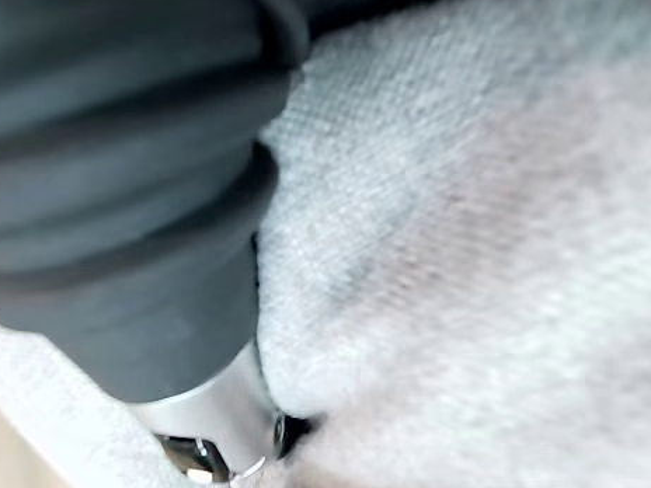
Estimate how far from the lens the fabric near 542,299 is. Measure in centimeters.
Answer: The fabric near 542,299 sits about 4.8 centimetres away.
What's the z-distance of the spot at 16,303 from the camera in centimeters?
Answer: That's 4.6 centimetres.
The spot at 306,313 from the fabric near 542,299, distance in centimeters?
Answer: Around 3.2 centimetres.
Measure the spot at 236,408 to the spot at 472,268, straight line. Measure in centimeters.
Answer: The distance is about 4.3 centimetres.
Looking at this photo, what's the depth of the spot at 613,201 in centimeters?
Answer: Roughly 4.6 centimetres.
